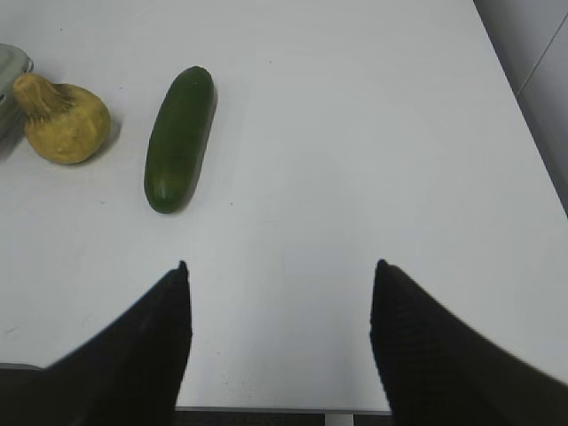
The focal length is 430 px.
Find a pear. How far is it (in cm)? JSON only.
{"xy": [67, 120], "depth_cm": 38.5}
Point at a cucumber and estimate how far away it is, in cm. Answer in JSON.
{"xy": [179, 137], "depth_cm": 40.0}
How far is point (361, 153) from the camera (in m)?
0.445
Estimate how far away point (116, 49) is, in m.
0.526
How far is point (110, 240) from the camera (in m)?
0.379
